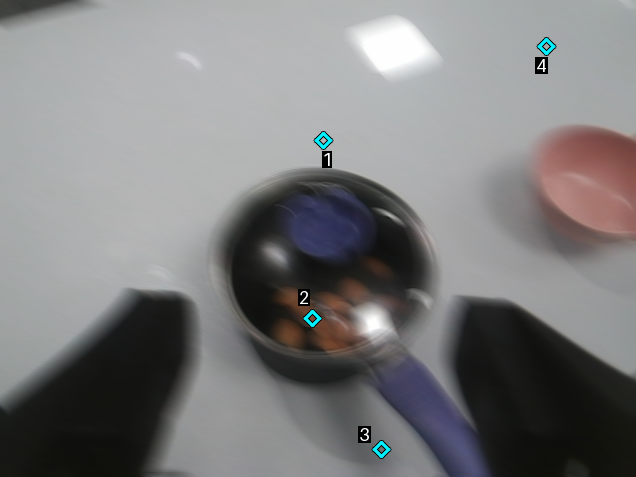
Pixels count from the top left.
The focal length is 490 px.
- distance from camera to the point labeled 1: 57.4 cm.
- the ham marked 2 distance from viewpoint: 40.8 cm.
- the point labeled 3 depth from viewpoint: 38.5 cm.
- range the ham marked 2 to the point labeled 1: 24.1 cm.
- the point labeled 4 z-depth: 67.7 cm.
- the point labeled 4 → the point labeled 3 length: 57.3 cm.
